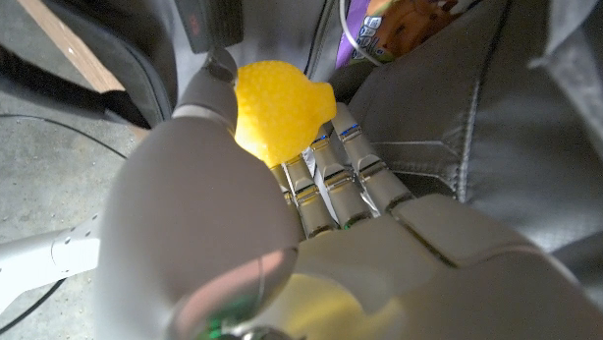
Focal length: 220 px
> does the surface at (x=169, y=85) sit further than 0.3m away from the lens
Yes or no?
No.
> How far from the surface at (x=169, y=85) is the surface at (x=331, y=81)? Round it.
17cm.
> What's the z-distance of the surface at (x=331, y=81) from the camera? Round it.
27cm.
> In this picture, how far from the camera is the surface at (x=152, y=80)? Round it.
14cm.
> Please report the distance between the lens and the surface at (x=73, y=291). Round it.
68cm.
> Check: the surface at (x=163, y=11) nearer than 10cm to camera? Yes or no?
No.
